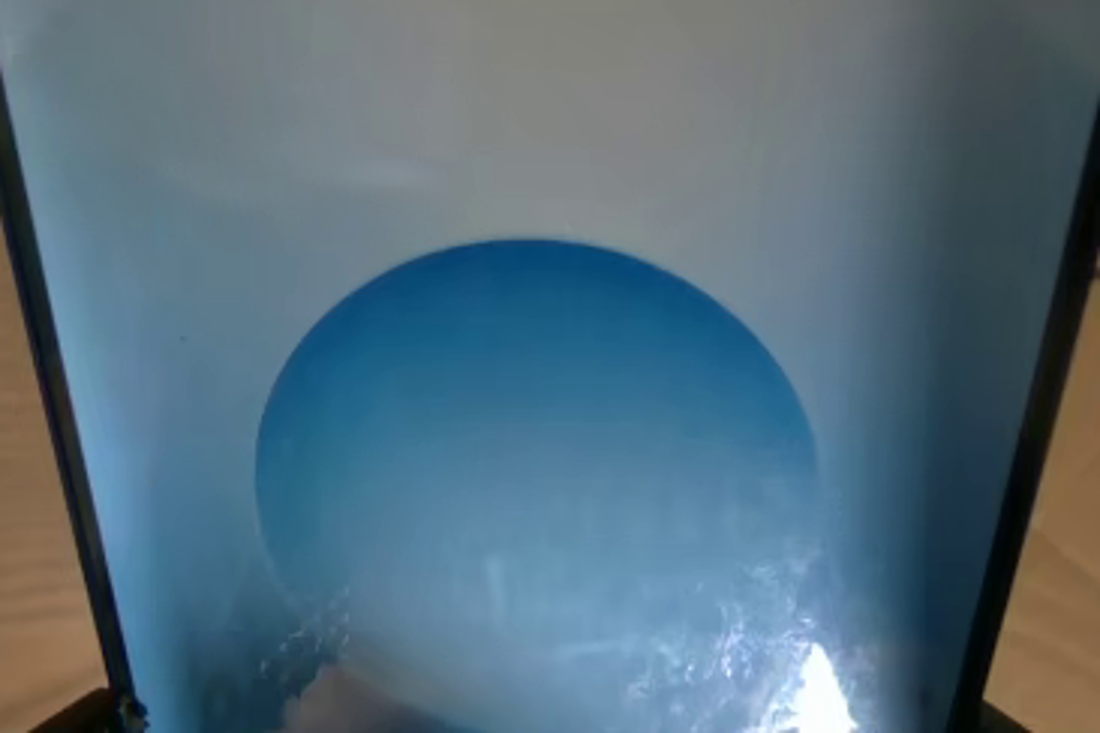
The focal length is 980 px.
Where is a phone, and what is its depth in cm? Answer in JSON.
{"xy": [557, 175], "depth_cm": 6.6}
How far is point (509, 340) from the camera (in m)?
0.071
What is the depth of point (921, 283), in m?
0.068
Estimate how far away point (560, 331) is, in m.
0.070
